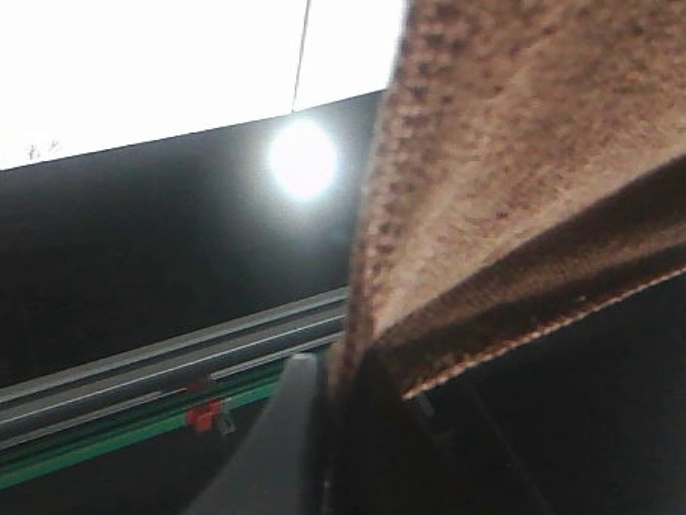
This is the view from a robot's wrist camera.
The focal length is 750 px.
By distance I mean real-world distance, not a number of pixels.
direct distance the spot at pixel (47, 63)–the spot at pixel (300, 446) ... 0.684 m.
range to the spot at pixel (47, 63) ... 0.683 m.
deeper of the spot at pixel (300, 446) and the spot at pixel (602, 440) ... The spot at pixel (602, 440).
